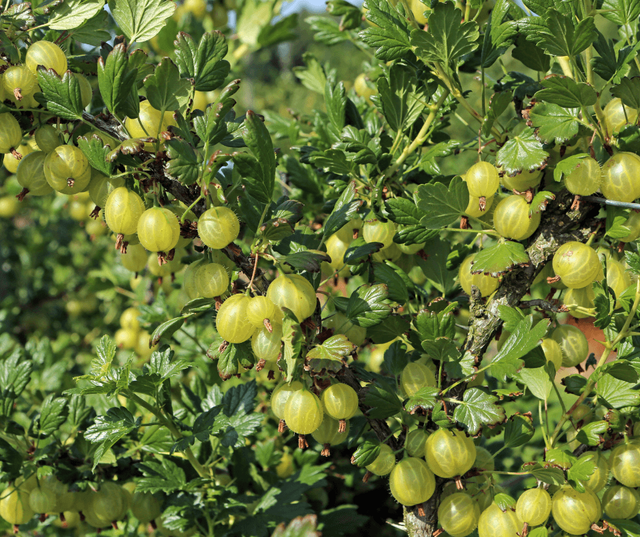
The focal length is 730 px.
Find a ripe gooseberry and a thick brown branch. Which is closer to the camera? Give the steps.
Ripe gooseberry: pixel (340, 403), depth ≈ 35.6 cm
Thick brown branch: pixel (524, 277), depth ≈ 40.5 cm
Depths: 35.6 < 40.5
Closer: ripe gooseberry
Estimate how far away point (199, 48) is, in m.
0.37
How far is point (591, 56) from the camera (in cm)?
39.3
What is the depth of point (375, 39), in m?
0.39
